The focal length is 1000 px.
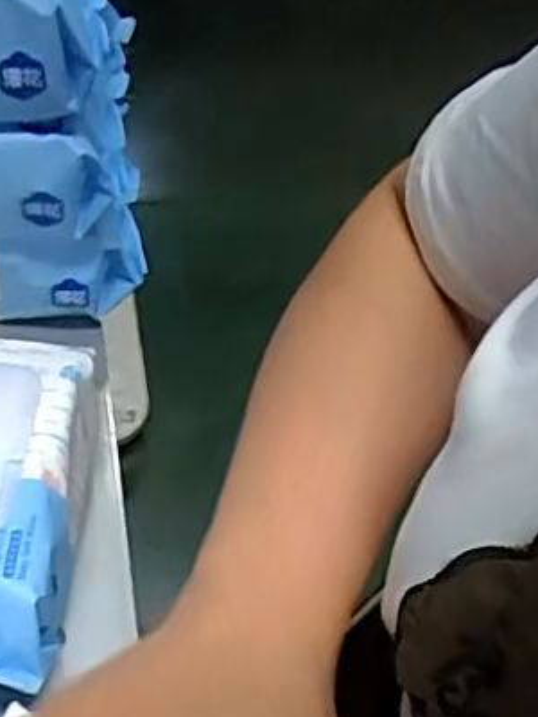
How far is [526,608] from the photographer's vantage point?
0.782ft

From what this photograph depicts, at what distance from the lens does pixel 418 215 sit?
39.9 cm

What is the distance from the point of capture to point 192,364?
7.187 ft

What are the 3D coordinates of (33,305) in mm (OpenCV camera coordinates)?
(-126, -28, 535)

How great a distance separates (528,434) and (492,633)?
0.170 feet

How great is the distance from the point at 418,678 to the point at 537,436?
7.1 centimetres

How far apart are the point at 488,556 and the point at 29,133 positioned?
309 mm

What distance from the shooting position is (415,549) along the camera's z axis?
0.28 metres

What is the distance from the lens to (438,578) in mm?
266

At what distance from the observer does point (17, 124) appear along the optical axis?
464mm

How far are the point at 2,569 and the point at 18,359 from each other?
4.50 inches

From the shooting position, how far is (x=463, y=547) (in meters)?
0.26

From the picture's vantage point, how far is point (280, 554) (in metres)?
0.34

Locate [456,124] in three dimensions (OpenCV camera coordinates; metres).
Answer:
(0.066, -0.083, 0.390)

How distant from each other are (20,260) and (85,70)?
0.10m

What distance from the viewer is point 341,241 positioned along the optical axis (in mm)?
427

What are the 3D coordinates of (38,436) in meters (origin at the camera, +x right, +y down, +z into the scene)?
(-0.094, 0.032, 0.403)
